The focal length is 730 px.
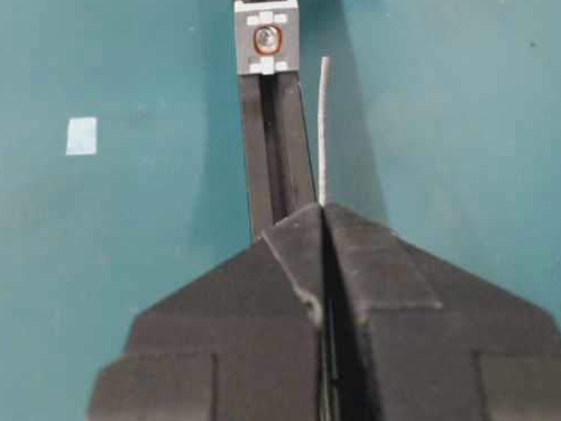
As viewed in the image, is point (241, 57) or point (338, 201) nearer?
point (241, 57)

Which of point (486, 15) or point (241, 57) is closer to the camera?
point (241, 57)

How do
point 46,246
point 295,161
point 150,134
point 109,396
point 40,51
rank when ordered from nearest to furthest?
point 109,396 < point 295,161 < point 46,246 < point 150,134 < point 40,51

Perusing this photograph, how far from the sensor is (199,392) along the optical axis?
0.233 ft

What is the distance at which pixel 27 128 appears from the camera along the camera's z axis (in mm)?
271

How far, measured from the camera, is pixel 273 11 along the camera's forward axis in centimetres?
21.7

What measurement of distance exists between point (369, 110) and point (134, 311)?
0.379ft

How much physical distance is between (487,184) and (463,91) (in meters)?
0.045

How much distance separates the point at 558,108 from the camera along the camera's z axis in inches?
10.88

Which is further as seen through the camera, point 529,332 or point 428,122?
point 428,122

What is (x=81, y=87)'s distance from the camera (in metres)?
0.283

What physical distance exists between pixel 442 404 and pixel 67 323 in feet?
0.581

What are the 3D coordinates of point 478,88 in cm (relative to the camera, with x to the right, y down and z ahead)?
(7.7, -4.8, 28.3)

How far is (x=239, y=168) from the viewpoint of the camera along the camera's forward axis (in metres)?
0.260

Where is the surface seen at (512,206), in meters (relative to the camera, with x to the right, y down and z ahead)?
(0.080, -0.002, 0.252)

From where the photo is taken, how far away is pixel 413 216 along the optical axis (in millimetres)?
250

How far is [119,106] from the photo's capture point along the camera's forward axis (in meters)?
0.277

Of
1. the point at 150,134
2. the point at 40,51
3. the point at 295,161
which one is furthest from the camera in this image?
the point at 40,51

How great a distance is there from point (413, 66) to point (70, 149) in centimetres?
13.6

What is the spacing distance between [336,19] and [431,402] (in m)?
0.253

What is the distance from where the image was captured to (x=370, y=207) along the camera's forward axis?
0.252 meters

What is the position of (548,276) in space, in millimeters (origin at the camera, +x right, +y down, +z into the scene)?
(87, 22, 236)

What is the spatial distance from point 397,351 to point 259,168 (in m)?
0.141
